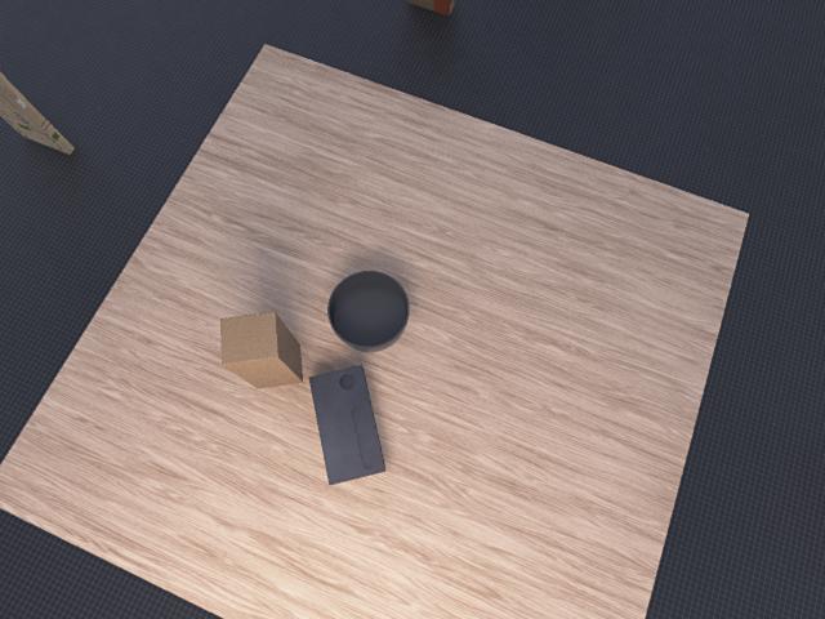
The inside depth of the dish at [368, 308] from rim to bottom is 0.041 m.
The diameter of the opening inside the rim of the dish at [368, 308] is 0.137 m.
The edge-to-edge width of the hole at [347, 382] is 0.027 m.
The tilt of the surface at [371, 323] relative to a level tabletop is 0 degrees.
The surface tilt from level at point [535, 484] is 0 degrees.
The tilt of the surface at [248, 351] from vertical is 90 degrees.
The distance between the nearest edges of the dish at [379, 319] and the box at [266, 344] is 0.064 m.
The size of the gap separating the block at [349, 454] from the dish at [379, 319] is 0.027 m.
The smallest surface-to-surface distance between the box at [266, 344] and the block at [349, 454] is 0.015 m.
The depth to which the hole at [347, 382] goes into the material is 0.010 m.
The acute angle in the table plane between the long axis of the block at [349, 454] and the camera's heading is 14 degrees.
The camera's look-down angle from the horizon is 72 degrees.
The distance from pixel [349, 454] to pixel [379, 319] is 0.247 m.
